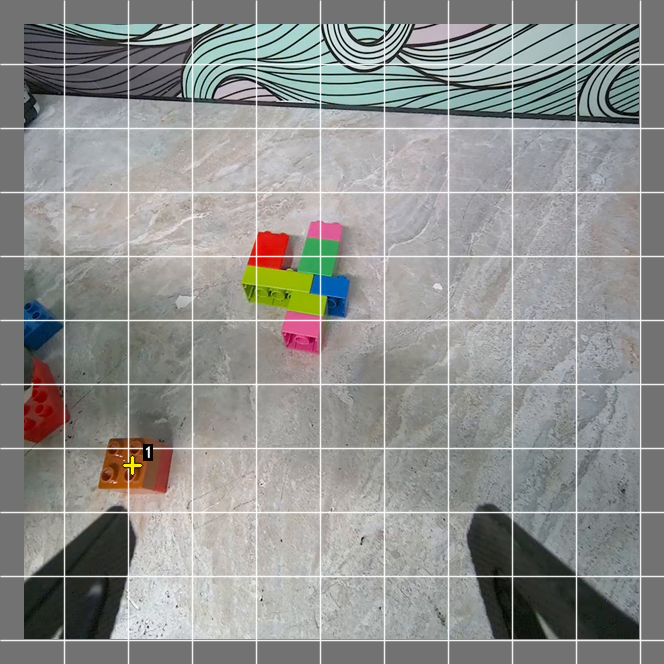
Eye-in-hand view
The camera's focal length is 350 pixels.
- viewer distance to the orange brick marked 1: 23.9 cm.
